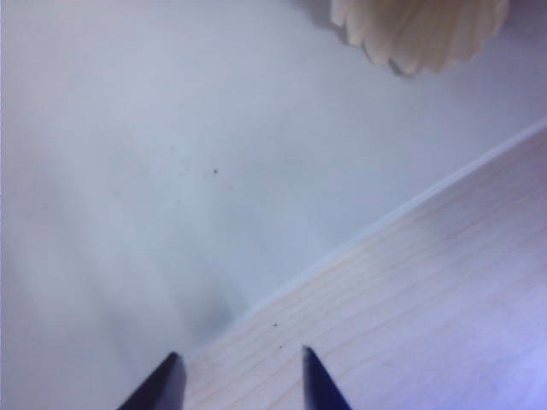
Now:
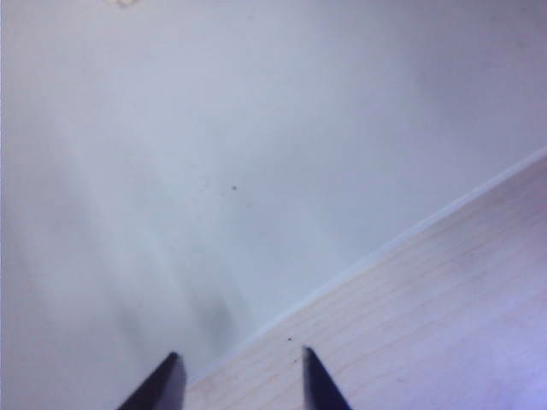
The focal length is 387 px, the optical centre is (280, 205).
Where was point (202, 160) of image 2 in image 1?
[180, 144]
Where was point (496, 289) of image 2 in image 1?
[481, 271]
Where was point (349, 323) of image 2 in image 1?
[334, 308]
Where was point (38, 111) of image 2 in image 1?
[9, 96]
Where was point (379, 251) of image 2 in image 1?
[361, 234]
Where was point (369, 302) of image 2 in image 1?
[355, 287]
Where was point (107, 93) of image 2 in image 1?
[80, 76]
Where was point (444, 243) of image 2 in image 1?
[430, 226]
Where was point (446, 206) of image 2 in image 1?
[429, 187]
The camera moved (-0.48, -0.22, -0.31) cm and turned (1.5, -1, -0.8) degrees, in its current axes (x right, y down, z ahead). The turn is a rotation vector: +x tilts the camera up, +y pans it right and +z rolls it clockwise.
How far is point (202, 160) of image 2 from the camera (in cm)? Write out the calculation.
Match in image 1: (180, 144)
Lens distortion: small
With the camera's turn undone = (180, 144) rotated by (-1.5, 1, 0.8) degrees = (188, 153)
Shift in x = 188 - 202 = -14 px
Pixels from centre = 188 - 280 = -92 px
Depth = (focal length × move right - pixels from centre × move ahead) / shift = (387 × (-0.48) - (-92) × (-0.31)) / (-14) = (-185.76 - 28.52) / (-14) = -214.28 / (-14) = 15.3 cm
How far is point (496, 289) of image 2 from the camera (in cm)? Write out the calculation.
Match in image 1: (481, 271)
Lens distortion: small
With the camera's turn undone = (481, 271) rotated by (-1.5, 1, 0.8) degrees = (490, 285)
Shift in x = 490 - 496 = -6 px, too small to triangulate
Depth by eye ≈ 19.6 cm
